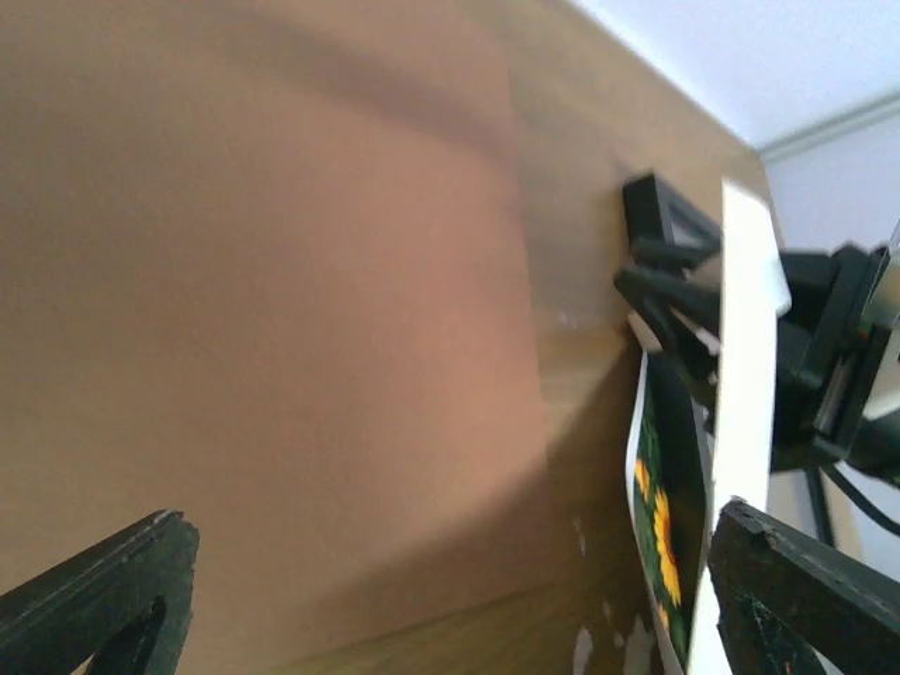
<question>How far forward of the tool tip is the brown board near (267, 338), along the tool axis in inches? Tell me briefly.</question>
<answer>Estimated 3.9 inches.</answer>
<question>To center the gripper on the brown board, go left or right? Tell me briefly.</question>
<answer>Left.</answer>
